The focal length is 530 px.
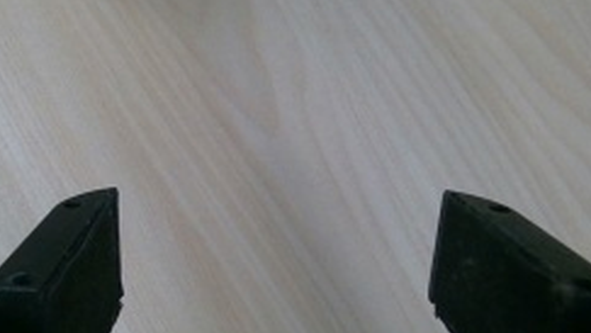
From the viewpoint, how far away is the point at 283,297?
8.65 inches

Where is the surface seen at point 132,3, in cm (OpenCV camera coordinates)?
(-6.9, -6.9, 21.8)

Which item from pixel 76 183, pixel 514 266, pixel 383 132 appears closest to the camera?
pixel 514 266

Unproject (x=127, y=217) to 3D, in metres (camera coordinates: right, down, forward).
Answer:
(-0.069, 0.021, 0.211)

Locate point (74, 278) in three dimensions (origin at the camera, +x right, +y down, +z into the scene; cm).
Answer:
(-3.2, 1.6, 7.3)

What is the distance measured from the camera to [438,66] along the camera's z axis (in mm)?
240

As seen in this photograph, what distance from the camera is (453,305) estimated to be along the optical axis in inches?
3.90

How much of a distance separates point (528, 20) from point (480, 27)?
2.2 cm

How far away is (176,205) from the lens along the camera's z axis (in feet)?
0.705

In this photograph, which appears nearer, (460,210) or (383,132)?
(460,210)

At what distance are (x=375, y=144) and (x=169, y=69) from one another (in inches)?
3.67

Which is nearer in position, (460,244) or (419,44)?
(460,244)

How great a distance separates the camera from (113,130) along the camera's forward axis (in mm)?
213

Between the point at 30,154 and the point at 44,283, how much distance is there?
0.162 metres

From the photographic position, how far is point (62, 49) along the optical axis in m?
0.211

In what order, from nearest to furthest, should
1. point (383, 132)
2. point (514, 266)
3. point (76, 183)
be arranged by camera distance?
point (514, 266), point (76, 183), point (383, 132)

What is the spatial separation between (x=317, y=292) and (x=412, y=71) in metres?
0.103

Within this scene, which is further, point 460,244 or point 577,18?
point 577,18

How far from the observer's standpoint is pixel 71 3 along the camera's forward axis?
8.41 inches

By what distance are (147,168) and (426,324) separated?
5.30 inches

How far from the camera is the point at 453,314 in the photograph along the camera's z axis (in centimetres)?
9.9

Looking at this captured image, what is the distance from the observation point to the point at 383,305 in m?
0.227
